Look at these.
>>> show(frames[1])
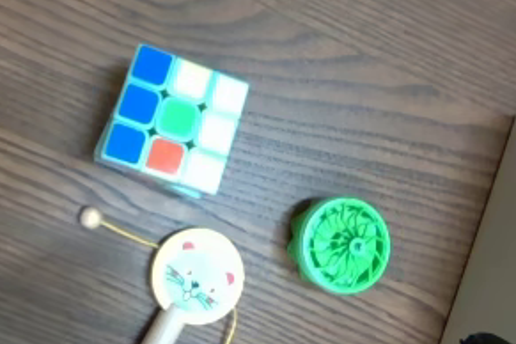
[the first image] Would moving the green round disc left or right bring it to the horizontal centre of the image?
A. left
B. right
A. left
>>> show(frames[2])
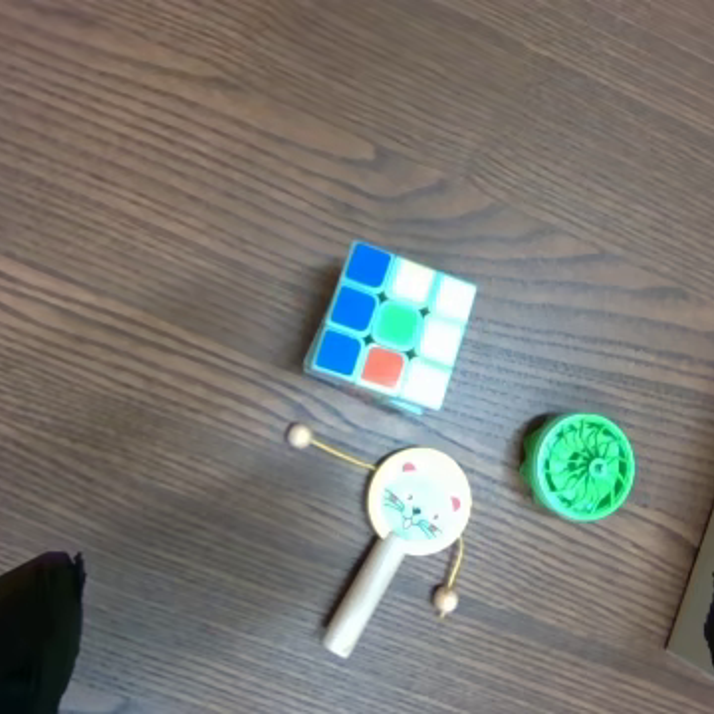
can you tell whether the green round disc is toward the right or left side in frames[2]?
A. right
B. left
A. right
